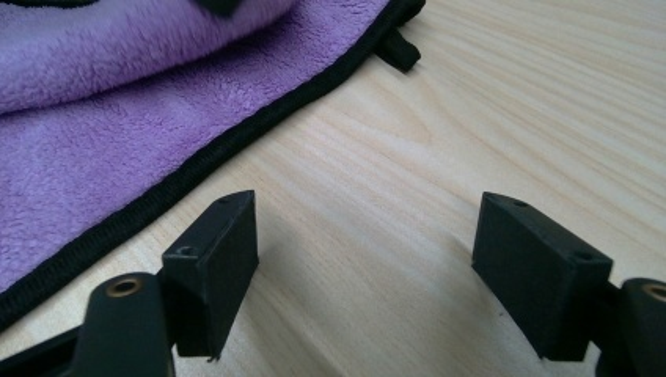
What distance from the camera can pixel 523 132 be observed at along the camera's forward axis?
13.2cm

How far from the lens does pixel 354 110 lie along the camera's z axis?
0.452ft

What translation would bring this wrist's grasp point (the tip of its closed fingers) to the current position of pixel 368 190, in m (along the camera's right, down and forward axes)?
(0.004, -0.006, 0.006)

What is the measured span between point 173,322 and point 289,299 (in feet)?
0.134

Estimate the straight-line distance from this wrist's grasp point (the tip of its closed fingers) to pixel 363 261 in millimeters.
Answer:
18

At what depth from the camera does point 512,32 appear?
6.48 inches

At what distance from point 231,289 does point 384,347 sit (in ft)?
0.152

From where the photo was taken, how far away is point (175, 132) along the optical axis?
5.03 inches

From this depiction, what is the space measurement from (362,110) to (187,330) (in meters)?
0.102

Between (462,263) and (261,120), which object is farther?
(261,120)

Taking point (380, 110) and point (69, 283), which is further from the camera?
point (380, 110)

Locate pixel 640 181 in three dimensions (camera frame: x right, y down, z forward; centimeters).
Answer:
(11.0, -0.2, 12.1)

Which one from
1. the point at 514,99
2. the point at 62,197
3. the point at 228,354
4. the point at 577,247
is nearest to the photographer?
the point at 577,247

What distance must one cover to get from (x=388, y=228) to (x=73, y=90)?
12.9 cm

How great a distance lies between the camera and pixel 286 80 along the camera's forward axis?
141mm

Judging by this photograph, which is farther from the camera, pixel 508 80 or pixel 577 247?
pixel 508 80

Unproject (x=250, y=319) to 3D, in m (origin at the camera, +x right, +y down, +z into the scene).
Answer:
(-0.023, 0.037, 0.097)

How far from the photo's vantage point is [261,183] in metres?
0.120

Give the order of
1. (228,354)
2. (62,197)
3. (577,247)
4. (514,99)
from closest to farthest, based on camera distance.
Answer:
(577,247) < (228,354) < (62,197) < (514,99)

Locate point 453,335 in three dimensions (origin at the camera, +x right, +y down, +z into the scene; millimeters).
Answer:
(34, 41, 95)

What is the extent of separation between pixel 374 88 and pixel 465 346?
0.101 m

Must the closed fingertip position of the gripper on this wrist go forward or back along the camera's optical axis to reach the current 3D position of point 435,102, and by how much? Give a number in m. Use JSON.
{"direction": "forward", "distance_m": 0.028}

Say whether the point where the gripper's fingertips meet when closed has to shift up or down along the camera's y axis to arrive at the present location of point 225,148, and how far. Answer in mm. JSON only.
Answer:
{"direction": "up", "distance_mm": 21}

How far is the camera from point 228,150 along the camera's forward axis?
12.4 centimetres

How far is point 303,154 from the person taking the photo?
127 millimetres

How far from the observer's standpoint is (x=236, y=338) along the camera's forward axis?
94mm

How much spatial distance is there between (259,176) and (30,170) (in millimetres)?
81
